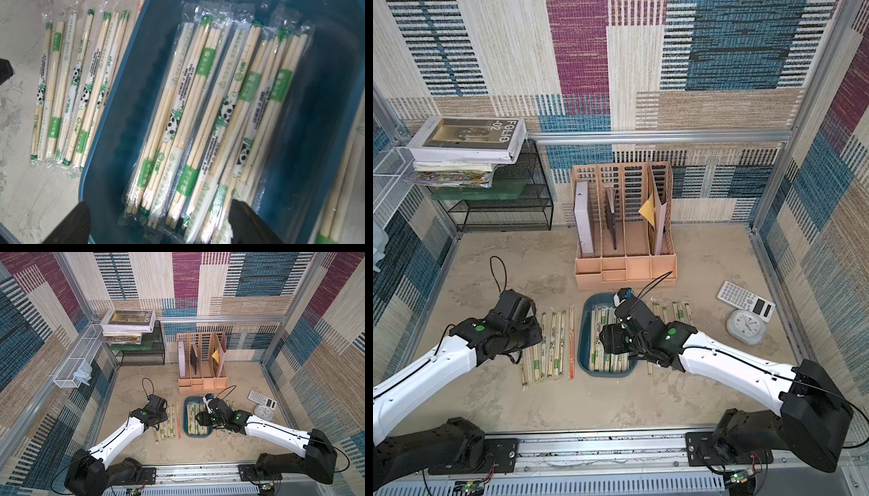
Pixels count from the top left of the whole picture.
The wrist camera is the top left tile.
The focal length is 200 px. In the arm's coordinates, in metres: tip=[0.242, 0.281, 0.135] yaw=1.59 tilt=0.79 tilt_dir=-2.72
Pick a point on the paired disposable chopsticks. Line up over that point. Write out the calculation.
Paired disposable chopsticks: pixel (213, 110)
Where the gripper would land: (202, 188)
Offset right in the image ~ 0.013 m
Offset up in the image ~ 0.068 m
Image right, in the arm's axes = (cos(yaw), sin(yaw)) = (cos(1.59), sin(1.59)) = (-0.019, 1.000)
Image up, in the arm's axes = (-sin(yaw), cos(yaw)) = (-1.000, -0.019)
Move = offset right * image right + offset up * image up = 0.013 * (-0.019, 1.000) + 0.068 * (-1.000, -0.019) = (-0.068, 0.012) m
Goal = tip + move = (0.242, 0.281) + (-0.068, 0.012) = (0.174, 0.293) m
Distance to move = sqrt((-0.068)**2 + 0.012**2) = 0.069 m
Lined up before moving (within 0.02 m)? 0.069 >= 0.02, so no
